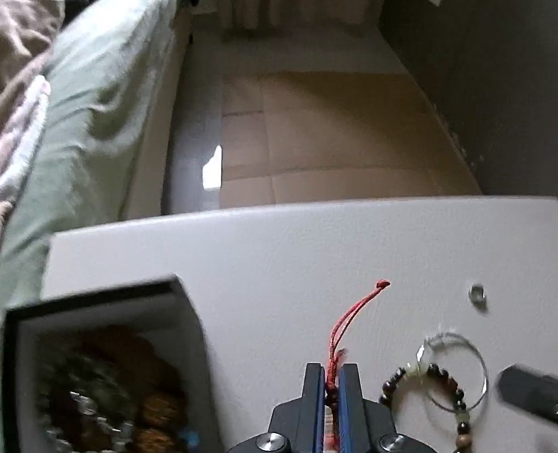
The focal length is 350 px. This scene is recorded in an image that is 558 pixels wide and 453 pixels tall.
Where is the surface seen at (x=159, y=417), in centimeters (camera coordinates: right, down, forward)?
(-5.8, 8.4, 13.6)

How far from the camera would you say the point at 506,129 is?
0.716 meters

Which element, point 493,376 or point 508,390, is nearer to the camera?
point 508,390

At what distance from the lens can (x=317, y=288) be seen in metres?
0.209

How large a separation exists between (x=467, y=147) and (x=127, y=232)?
37.91 inches

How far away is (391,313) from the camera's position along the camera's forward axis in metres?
0.199

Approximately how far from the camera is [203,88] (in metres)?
1.099

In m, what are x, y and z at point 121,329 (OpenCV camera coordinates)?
(-0.084, 0.050, 0.163)

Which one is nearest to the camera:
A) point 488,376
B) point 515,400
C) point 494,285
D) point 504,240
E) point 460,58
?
point 515,400

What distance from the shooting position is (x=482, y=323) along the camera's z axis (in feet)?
0.634

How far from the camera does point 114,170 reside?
1.386 ft

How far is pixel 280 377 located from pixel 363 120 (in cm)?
95.1

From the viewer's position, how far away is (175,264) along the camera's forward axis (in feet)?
0.716

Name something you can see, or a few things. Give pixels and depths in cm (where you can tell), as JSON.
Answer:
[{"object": "small silver ring", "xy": [478, 294]}, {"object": "silver hoop", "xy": [463, 369]}, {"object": "open black jewelry box", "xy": [100, 400], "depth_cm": 14.3}, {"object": "beaded bracelet", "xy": [446, 394]}, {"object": "red cord bracelet", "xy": [350, 316]}, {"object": "white table", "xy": [270, 253], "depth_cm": 22.3}]

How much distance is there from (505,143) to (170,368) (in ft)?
2.922

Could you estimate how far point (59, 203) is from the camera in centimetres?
27.8

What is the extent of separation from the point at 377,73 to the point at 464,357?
1214 millimetres

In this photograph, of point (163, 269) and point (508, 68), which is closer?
point (163, 269)
